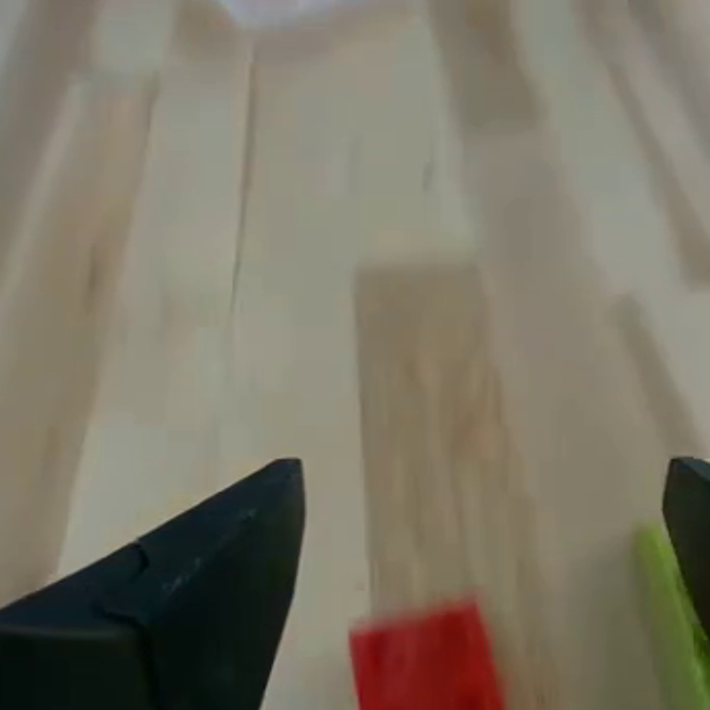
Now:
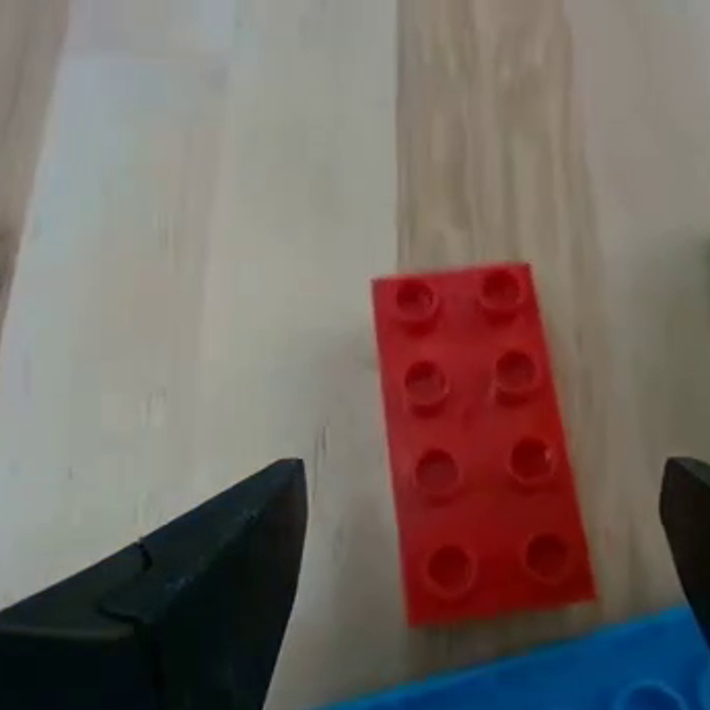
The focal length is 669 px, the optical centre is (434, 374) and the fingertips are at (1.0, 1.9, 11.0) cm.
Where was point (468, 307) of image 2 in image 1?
[427, 646]
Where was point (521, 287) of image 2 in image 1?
[470, 623]
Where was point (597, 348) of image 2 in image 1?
[544, 661]
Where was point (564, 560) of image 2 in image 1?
out of view
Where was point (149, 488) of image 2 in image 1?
out of view
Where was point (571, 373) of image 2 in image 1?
[523, 684]
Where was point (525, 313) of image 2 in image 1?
[475, 644]
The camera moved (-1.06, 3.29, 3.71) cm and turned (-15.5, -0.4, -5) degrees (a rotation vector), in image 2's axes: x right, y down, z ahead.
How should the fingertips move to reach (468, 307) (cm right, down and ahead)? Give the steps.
Match in image 1: (427, 646)
Lens distortion: small
Corrected for the turn = (427, 646) rotated by (15.5, 0.4, 5) degrees = (418, 451)
Parallax in y = 451 - 307 = 144 px
Pixels from centre = 451 - 374 = 77 px
Depth = (focal length * move down - pixels from centre * move ahead) / parallax = (669 * 3.29 - 77 * 3.71) / 144 = (2201.01 - 285.67) / 144 = 1915.34 / 144 = 13.3 cm
Right of the camera = (x - centre x) * depth / focal length = (468 - 434) * 13.3 / 669 = 0.7 cm
Down from the camera = (y - centre y) * depth / focal length = (307 - 374) * 13.3 / 669 = -1.3 cm
From the fingertips = (right, down, depth) - fingertips = (0.7, -1.3, 13.3) - (1.0, 1.9, 11.0) = (-0.3, -3.2, 2.3) cm
Between the fingers? no
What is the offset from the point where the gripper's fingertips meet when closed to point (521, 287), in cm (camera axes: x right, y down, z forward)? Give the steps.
Match in image 1: (470, 623)
Lens distortion: small
Corrected for the turn = (470, 623) rotated by (15.5, 0.4, 5) degrees = (459, 434)
Parallax in y = 434 - 287 = 147 px
Pixels from centre = 434 - 374 = 60 px
Depth = (focal length * move down - pixels from centre * move ahead) / parallax = (669 * 3.29 - 60 * 3.71) / 147 = (2201.01 - 222.6) / 147 = 1978.41 / 147 = 13.5 cm
Right of the camera = (x - centre x) * depth / focal length = (521 - 434) * 13.5 / 669 = 1.8 cm
Down from the camera = (y - centre y) * depth / focal length = (287 - 374) * 13.5 / 669 = -1.8 cm
From the fingertips = (right, down, depth) - fingertips = (1.8, -1.8, 13.5) - (1.0, 1.9, 11.0) = (0.8, -3.7, 2.5) cm
Between the fingers? no
